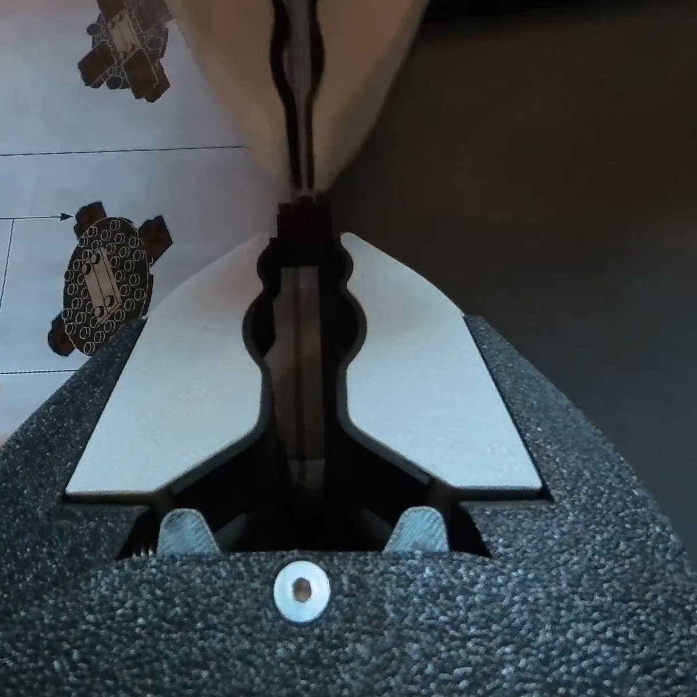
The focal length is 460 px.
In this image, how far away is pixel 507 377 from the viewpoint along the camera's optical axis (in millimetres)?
85

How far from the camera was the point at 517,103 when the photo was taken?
0.505 feet

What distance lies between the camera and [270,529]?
133mm

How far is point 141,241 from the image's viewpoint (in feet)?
0.455

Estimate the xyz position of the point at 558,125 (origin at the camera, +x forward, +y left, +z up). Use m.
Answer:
(0.154, -0.071, 0.078)

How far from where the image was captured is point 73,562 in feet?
0.192

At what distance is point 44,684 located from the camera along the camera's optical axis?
0.154 feet

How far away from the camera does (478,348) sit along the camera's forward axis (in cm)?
9.1

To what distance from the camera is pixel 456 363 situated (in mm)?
87

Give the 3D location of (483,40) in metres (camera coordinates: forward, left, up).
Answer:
(0.156, -0.049, 0.113)

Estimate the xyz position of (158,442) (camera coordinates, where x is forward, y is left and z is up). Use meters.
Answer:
(0.071, 0.030, -0.013)

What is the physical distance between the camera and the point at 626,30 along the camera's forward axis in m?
0.160
